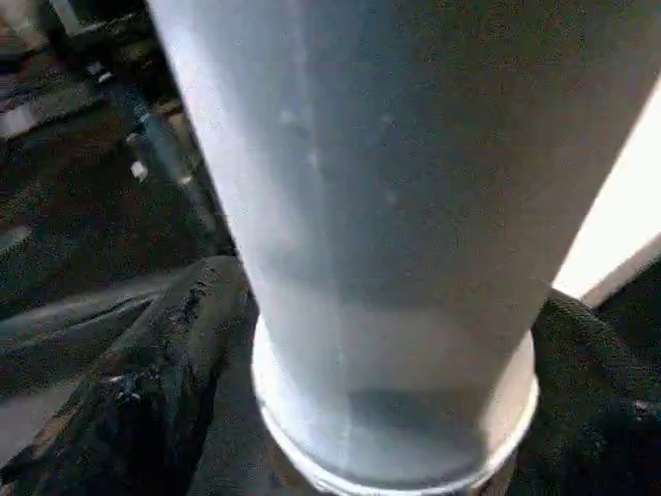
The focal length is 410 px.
- Tell me if the point at (435, 289) is beyond 9 cm from the camera. Yes or no?
- no
- Distance of the point at (524, 413) relative to the point at (435, 289)? No need to be exact.
- approx. 4 cm
- What depth would a depth sensor at the camera report for the leg seen at (382, 207)? No need to be exact.
- approx. 4 cm
